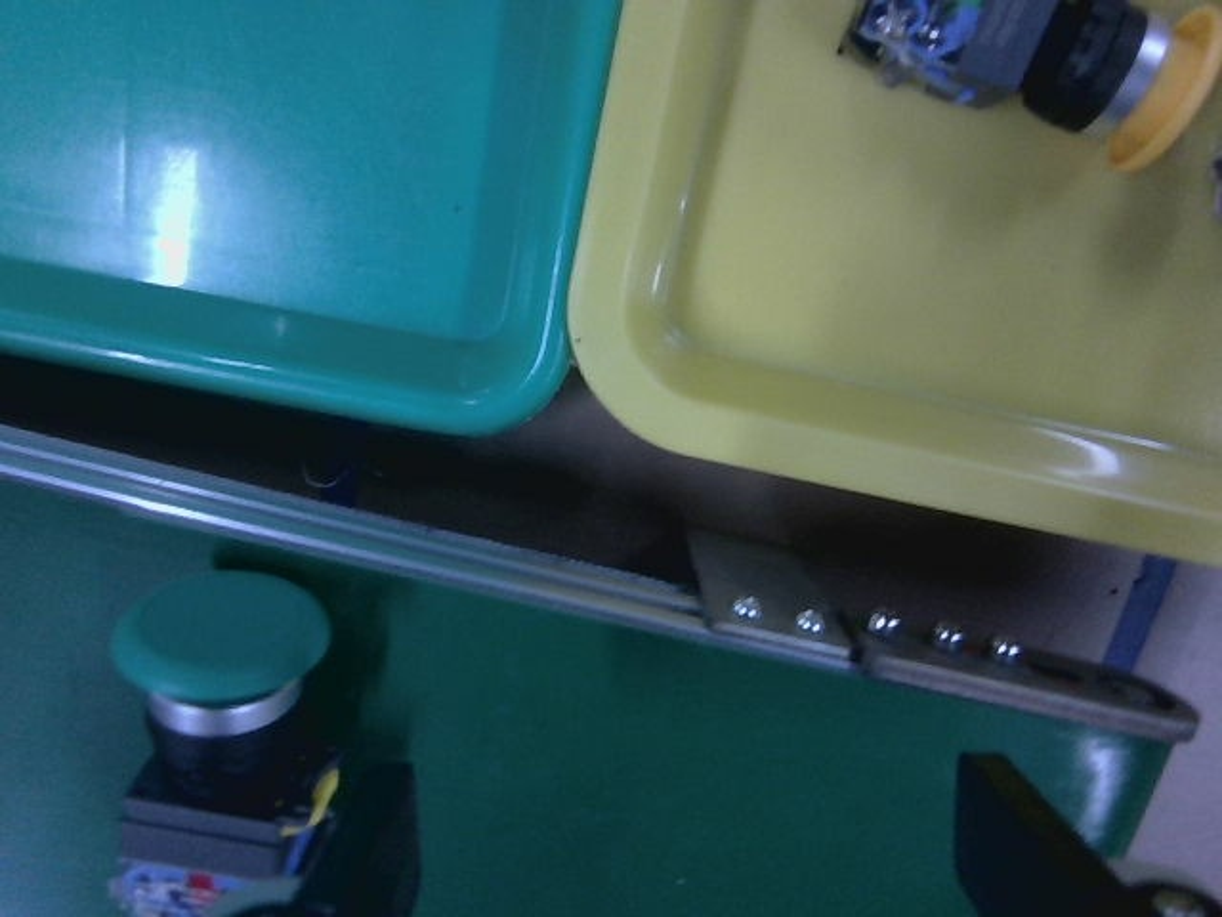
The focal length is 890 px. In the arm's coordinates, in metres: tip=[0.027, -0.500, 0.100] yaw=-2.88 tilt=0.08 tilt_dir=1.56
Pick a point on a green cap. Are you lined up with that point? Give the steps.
Green cap: pixel (218, 639)
Where the gripper would land: (672, 694)
Error right in the picture ≈ -0.094 m
Error up in the picture ≈ 0.018 m
Picture right, in the arm's axes = (cos(yaw), sin(yaw)) = (cos(-2.88), sin(-2.88)) = (-0.966, -0.259)
Picture up, in the arm's axes = (-sin(yaw), cos(yaw)) = (0.259, -0.966)
Move = error right * picture right + error up * picture up = -0.094 * (-0.966, -0.259) + 0.018 * (0.259, -0.966) = (0.095, 0.007) m
Goal = tip + move = (0.027, -0.500) + (0.095, 0.007) = (0.122, -0.493) m
Length of the move = sqrt(0.095^2 + 0.007^2) = 0.095 m
Lined up (within 0.02 m)? 0.095 >= 0.02, so no
